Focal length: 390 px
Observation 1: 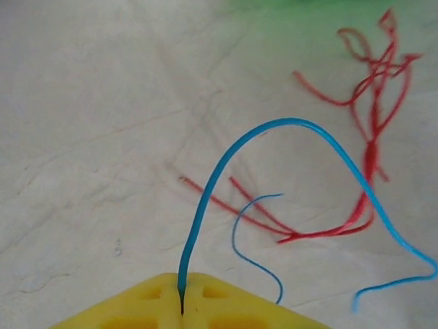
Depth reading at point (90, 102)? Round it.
30 centimeters
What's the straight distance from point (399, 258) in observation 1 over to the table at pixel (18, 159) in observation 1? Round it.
33 centimeters
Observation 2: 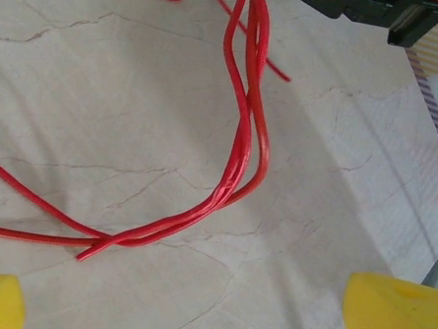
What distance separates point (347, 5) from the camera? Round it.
16 centimeters
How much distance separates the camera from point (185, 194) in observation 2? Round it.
20 centimeters
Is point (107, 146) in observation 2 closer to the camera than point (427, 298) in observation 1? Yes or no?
yes
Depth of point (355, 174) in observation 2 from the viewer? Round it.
32 centimeters
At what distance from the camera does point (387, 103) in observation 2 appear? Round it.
40 centimeters
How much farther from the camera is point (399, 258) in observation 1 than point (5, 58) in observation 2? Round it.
21 centimeters
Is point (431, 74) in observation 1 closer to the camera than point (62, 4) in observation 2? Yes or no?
no
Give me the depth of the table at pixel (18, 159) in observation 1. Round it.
27 centimeters
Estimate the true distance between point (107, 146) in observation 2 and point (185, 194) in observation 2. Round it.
5 centimeters
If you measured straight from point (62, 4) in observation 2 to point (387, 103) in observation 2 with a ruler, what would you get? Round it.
33 centimeters
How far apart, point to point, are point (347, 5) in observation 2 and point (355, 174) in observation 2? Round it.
18 centimeters
